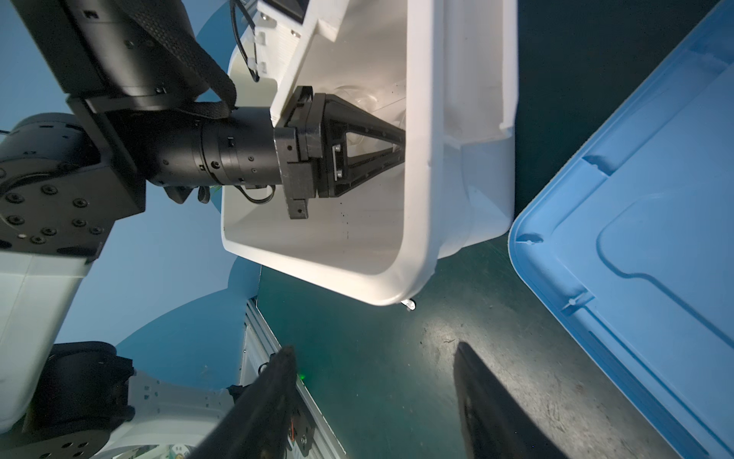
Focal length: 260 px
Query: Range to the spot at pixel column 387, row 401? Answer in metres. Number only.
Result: 0.343
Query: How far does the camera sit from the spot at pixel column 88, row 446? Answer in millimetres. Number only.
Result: 262
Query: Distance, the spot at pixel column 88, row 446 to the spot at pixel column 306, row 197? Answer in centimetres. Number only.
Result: 34.4
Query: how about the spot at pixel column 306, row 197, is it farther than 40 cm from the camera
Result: no
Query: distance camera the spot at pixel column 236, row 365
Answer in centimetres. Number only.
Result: 79.1
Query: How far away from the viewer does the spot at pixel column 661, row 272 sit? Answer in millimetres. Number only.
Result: 165
